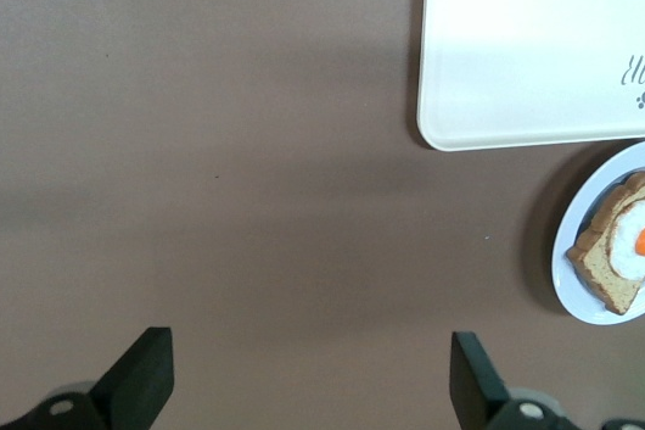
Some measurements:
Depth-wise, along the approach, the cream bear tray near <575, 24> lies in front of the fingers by 11.7 in.
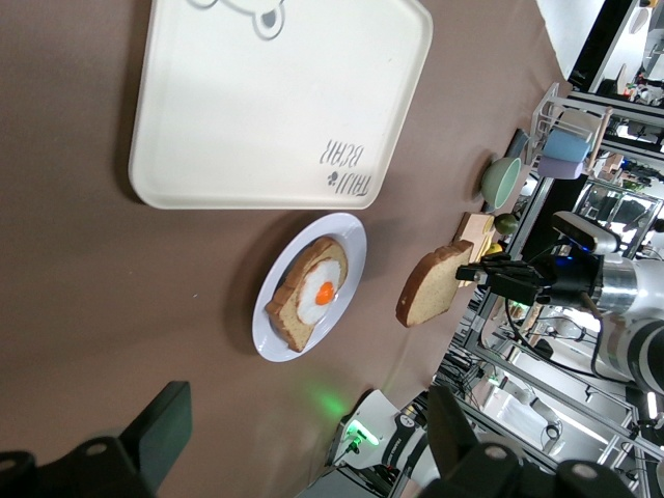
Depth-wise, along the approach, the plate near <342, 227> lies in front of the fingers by 14.8 in.
